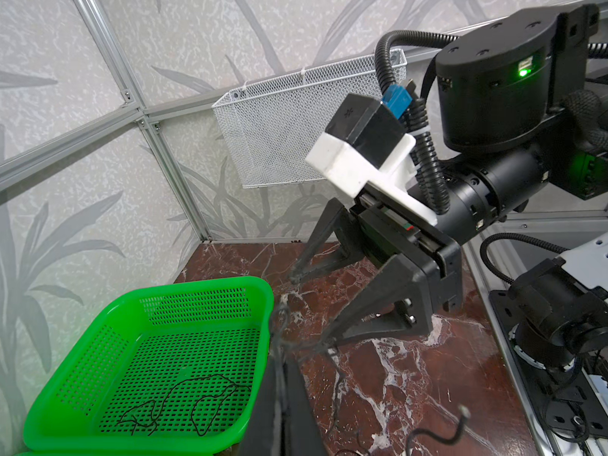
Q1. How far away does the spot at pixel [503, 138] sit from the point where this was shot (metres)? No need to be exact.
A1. 0.17 metres

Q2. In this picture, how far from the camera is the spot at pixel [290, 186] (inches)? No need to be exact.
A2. 27 inches

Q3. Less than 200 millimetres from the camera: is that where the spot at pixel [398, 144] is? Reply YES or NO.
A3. YES

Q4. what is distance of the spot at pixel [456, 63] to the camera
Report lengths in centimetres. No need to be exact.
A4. 16 centimetres

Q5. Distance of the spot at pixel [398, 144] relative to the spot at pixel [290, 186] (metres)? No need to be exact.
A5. 0.56 metres

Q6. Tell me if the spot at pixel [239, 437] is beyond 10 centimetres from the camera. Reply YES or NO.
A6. YES

